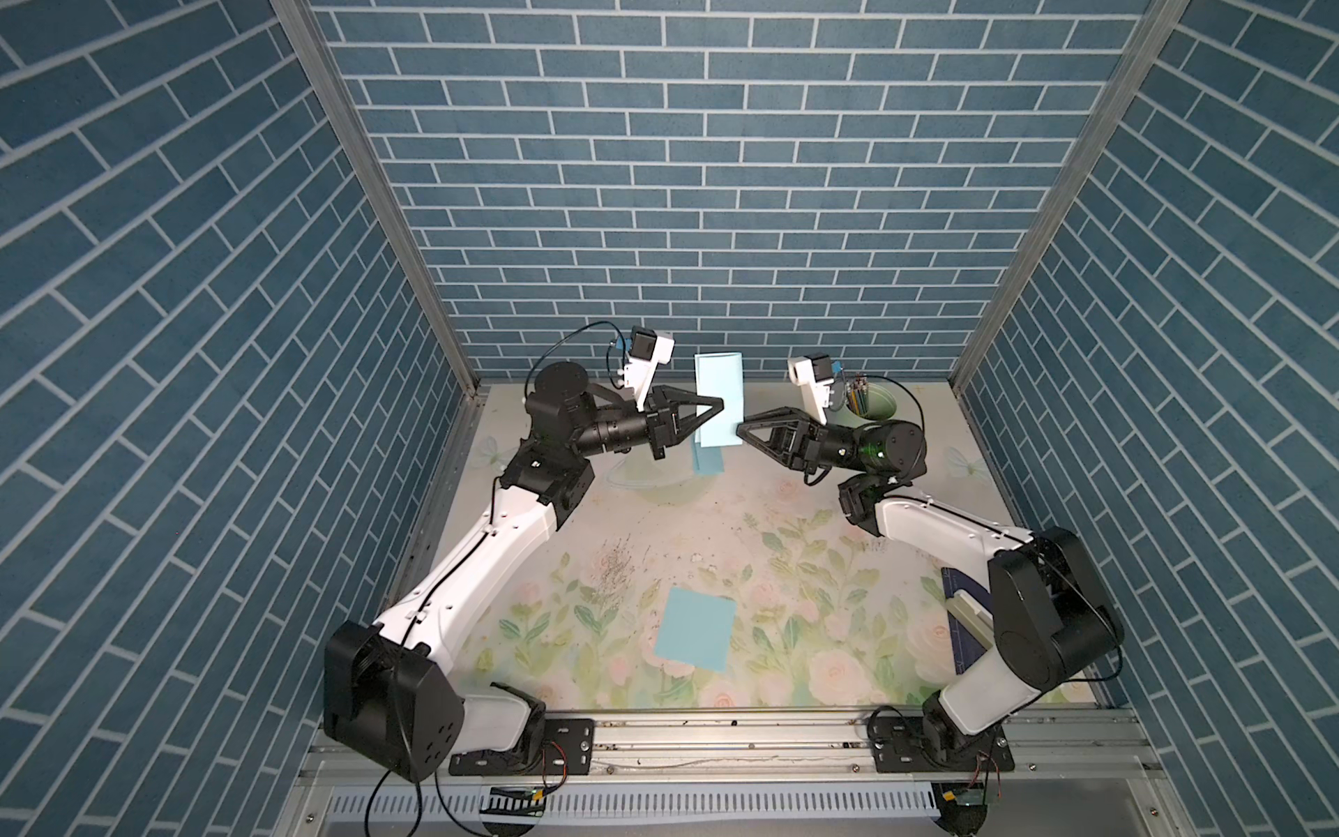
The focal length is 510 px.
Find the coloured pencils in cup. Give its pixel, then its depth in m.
(855, 390), 0.981 m
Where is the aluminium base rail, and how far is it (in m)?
(1123, 745), 0.764 m
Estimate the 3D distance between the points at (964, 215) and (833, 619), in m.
0.771
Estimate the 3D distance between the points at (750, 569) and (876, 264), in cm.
64.7
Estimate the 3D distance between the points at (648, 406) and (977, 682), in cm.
48.8
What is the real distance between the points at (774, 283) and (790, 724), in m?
0.800
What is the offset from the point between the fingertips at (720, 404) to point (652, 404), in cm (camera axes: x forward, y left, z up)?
-5.8, 8.1, -0.3
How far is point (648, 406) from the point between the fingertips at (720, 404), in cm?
10.5
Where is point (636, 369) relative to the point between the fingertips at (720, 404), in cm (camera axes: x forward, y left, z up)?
-5.4, 10.0, 3.8
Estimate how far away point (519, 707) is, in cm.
63.2
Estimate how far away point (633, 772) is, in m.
0.737
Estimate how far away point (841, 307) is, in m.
1.109
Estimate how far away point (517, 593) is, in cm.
89.8
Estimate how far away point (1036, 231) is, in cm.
95.9
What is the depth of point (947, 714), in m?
0.650
